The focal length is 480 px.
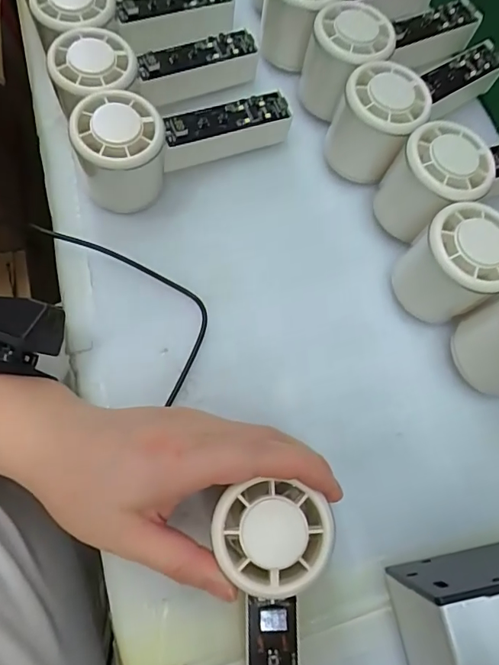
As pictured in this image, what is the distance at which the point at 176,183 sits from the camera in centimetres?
34.8

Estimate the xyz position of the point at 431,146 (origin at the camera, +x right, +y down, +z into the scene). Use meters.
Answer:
(0.110, -0.112, 0.293)

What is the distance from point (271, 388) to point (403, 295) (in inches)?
4.25

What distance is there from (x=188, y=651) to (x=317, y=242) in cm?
26.7

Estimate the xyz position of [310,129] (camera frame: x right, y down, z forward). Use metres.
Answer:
(0.047, -0.155, 0.369)

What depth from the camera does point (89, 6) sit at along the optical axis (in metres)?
0.32

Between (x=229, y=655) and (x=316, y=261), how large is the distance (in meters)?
0.25

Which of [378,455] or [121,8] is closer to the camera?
[378,455]

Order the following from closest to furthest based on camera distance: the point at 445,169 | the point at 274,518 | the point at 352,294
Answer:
the point at 274,518 < the point at 445,169 < the point at 352,294

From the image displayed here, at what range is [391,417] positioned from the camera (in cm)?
29.7

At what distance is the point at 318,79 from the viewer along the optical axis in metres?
0.35

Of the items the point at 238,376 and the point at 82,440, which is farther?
the point at 238,376

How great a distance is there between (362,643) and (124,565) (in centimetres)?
13.6

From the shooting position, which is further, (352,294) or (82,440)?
(352,294)

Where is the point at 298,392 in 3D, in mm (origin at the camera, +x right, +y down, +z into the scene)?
(31, 38, 300)

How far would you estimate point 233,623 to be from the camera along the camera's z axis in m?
0.26

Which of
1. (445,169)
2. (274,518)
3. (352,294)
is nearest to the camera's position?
(274,518)

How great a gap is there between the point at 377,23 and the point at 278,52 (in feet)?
0.25

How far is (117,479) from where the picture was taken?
0.22 metres

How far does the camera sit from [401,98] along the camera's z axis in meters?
0.31

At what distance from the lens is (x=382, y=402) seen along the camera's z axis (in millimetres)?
299

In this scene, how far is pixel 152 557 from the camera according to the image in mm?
221

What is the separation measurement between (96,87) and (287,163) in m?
0.14
